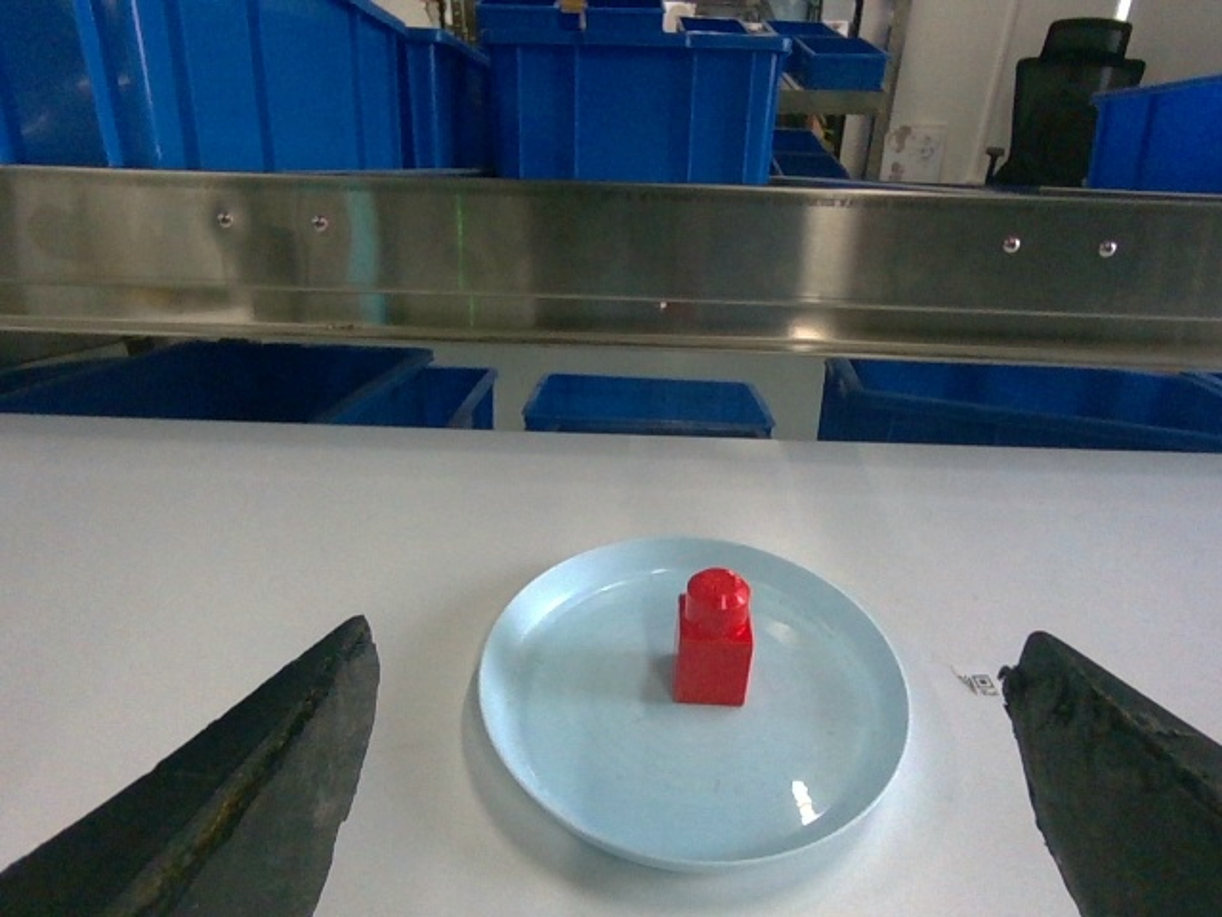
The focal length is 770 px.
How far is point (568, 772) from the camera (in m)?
0.30
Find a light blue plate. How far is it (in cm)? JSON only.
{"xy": [673, 784], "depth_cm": 29.8}
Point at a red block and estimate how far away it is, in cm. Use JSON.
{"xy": [715, 640], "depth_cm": 31.8}
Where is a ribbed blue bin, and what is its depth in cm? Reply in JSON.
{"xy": [875, 400], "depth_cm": 76.4}
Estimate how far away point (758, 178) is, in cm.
91.5
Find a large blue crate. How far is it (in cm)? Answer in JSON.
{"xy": [1156, 132], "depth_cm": 111.2}
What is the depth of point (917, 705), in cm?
33.5
